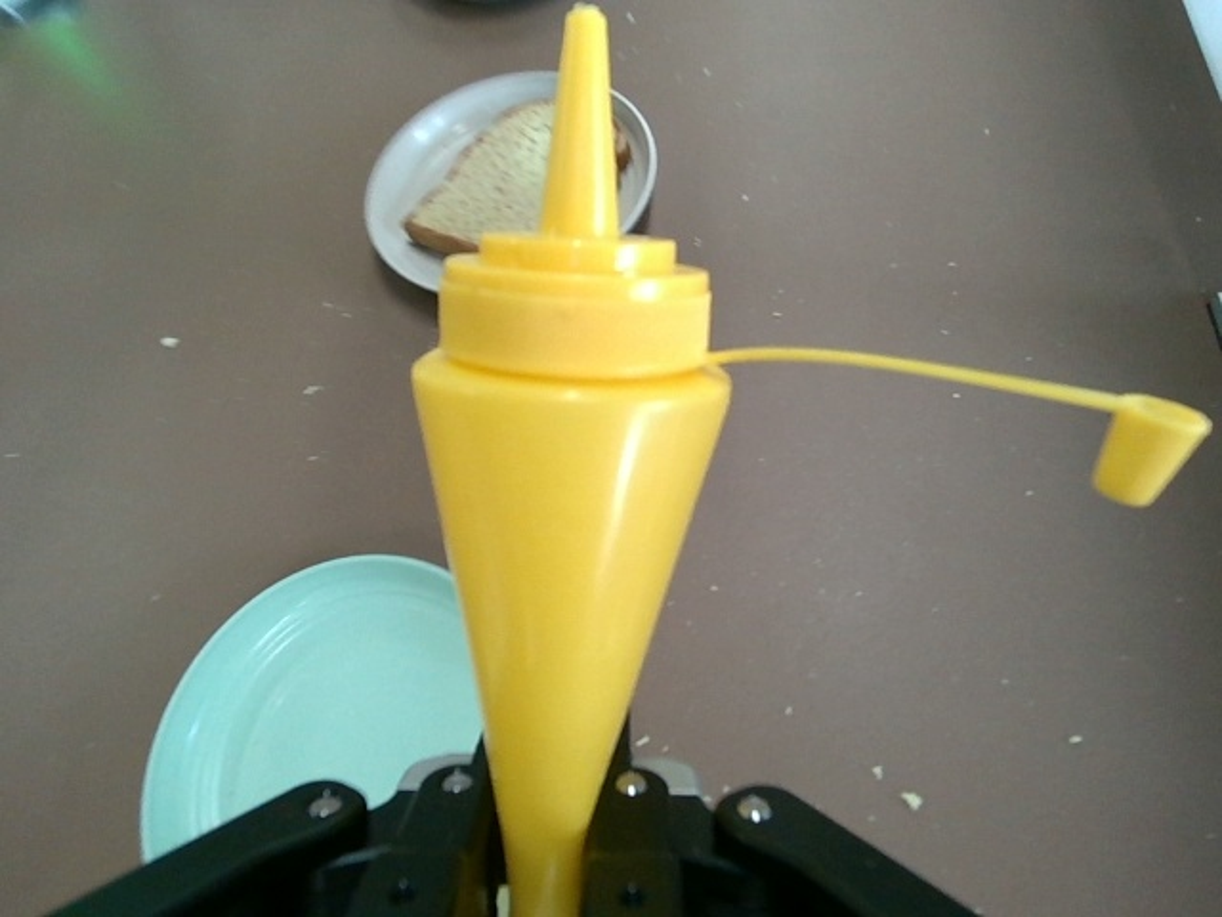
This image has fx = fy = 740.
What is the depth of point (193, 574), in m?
0.43
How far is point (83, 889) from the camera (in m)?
0.36
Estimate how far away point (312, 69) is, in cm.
61.4
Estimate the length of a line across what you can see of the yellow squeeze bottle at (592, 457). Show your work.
Physical size ≈ 3.4 cm
Edges: (436, 487), (716, 434)
Size in the image = √((716 − 436)² + (487 − 434)²) = 285 px
